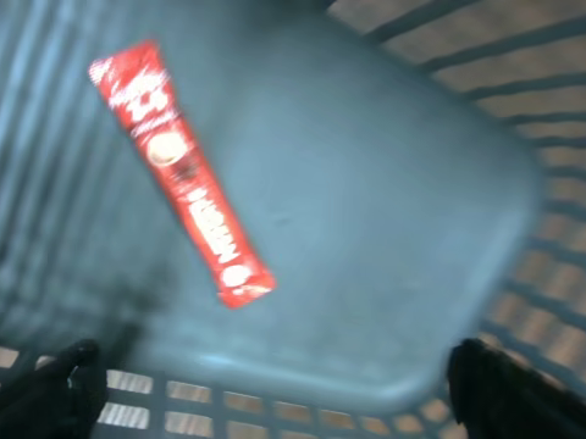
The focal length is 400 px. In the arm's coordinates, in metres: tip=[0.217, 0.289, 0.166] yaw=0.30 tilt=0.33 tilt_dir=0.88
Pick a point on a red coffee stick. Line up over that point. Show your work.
Red coffee stick: at (128, 74)
Spot straight below the gripper: (214, 214)
Offset right in the image: about -0.039 m
Offset up in the image: about 0.074 m
Image right, in the arm's axes = (cos(yaw), sin(yaw)) = (cos(0.30), sin(0.30)) = (0.955, 0.296)
Image up, in the arm's axes = (-sin(yaw), cos(yaw)) = (-0.296, 0.955)
Move = offset right * image right + offset up * image up = -0.039 * (0.955, 0.296) + 0.074 * (-0.296, 0.955) = (-0.059, 0.059) m
New position = tip + move = (0.217, 0.289) + (-0.059, 0.059) = (0.158, 0.348) m
Distance to move = sqrt((-0.059)^2 + 0.059^2) = 0.083 m
Already lined up (within 0.02 m)? 0.083 >= 0.02, so no
